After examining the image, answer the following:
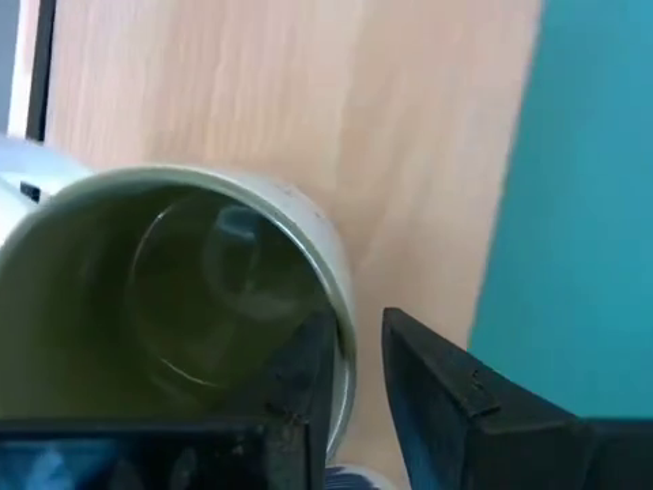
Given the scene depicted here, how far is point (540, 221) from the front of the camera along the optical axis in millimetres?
239

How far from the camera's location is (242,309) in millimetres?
178

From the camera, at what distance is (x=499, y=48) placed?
0.593ft

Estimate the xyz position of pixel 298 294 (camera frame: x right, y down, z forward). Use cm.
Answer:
(-1.1, 2.0, 17.6)

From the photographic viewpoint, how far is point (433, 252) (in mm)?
192

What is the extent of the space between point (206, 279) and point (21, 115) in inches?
4.37

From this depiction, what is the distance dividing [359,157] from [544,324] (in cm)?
14.8

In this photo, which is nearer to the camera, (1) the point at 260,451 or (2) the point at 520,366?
(1) the point at 260,451

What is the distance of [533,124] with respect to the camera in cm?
23.3

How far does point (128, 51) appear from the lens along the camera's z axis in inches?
7.07

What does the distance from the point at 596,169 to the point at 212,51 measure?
0.663 feet

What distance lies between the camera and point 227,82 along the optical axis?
18.2cm

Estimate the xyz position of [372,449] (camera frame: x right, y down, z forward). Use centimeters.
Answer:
(2.1, 9.5, 20.4)

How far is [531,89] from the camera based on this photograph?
0.23 meters

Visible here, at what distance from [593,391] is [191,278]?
0.23m

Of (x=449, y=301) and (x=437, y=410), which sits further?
(x=449, y=301)

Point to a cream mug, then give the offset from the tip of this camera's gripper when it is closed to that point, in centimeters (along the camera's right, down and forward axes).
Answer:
(163, 300), offset (-7.2, 0.1, 6.2)

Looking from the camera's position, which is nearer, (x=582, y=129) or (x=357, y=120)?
(x=357, y=120)
